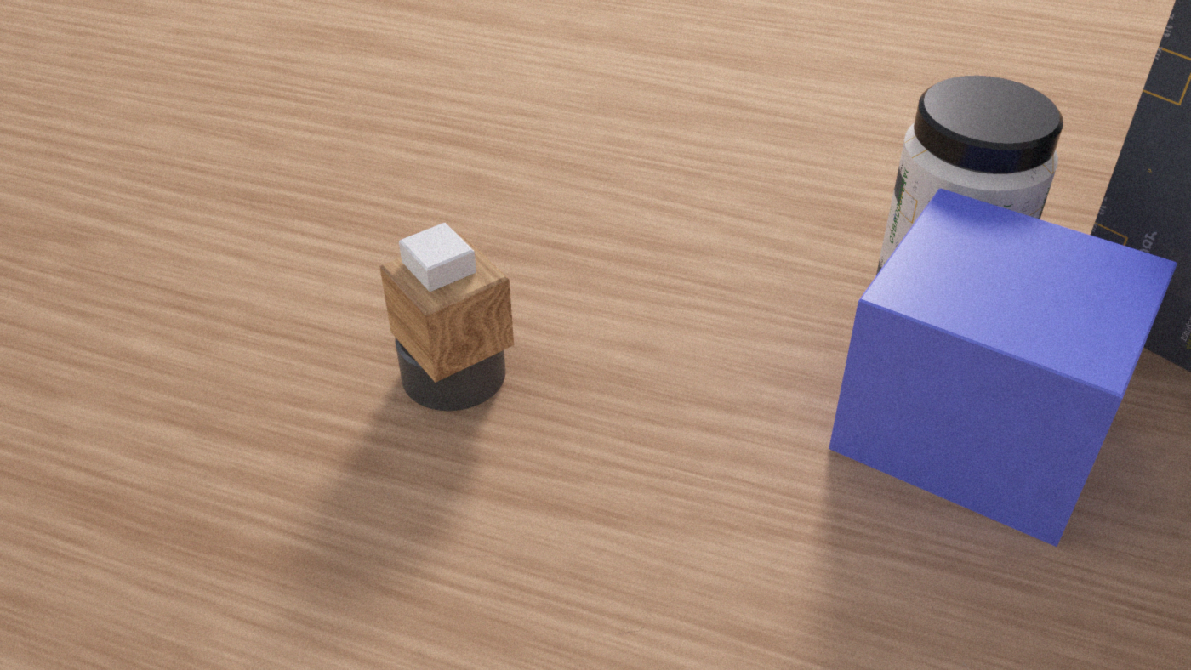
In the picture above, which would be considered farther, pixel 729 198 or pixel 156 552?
pixel 729 198

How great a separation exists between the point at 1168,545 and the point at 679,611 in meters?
0.192

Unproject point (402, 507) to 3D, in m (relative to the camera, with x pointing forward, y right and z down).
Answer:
(0.443, -0.077, 0.069)

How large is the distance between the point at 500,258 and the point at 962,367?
9.76 inches

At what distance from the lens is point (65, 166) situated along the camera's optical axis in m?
0.628

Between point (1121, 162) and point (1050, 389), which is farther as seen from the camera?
point (1121, 162)

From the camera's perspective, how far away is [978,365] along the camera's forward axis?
396 mm

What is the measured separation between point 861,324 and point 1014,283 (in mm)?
59

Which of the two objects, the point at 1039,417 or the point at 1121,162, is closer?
the point at 1039,417

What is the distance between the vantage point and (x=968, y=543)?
1.404 feet

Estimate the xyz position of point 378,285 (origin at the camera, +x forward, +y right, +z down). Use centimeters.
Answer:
(54.7, -10.7, -2.5)

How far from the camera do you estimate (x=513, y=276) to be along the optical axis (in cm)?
55.1

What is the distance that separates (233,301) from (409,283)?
138 mm

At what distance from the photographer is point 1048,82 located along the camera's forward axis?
691 millimetres

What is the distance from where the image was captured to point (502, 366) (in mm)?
488

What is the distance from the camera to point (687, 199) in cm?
60.0

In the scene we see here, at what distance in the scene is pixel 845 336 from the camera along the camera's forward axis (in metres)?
0.517
